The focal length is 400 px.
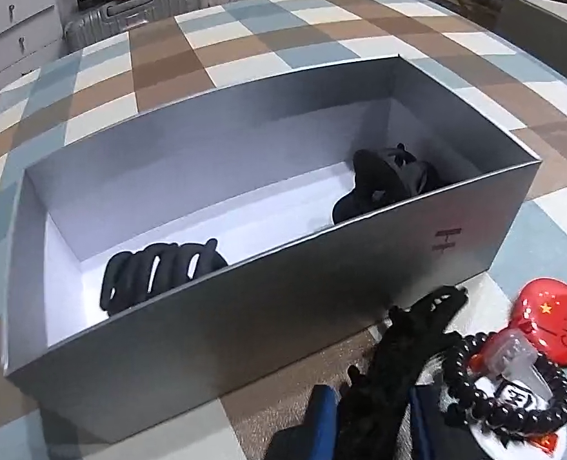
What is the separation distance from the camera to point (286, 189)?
204 millimetres

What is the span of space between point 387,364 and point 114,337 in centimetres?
8.5

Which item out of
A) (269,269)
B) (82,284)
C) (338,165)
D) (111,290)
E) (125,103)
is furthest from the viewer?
(125,103)

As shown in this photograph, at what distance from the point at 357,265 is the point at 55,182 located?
131mm

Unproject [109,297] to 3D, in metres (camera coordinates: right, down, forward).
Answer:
(-0.058, 0.019, 0.120)

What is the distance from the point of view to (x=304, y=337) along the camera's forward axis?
13.2 cm

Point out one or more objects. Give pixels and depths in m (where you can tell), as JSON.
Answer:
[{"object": "red badge", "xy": [557, 325], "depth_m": 0.133}, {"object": "grey box", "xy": [255, 311], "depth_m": 0.109}, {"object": "black bead bracelet", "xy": [507, 383]}, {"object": "white badge", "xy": [526, 440], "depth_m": 0.096}]

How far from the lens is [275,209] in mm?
195

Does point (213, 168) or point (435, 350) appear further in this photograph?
point (213, 168)

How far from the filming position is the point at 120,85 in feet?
1.09

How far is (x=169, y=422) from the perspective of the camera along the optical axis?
13.0cm

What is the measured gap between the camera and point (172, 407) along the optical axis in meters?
0.13

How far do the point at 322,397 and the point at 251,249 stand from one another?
0.286ft

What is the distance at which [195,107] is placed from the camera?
0.528 ft

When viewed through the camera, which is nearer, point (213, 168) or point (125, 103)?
point (213, 168)

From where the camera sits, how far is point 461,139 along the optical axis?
0.15 metres

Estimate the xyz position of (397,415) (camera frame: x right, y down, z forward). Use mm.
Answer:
(34, 57, 109)

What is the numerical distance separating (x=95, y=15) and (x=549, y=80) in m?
1.31
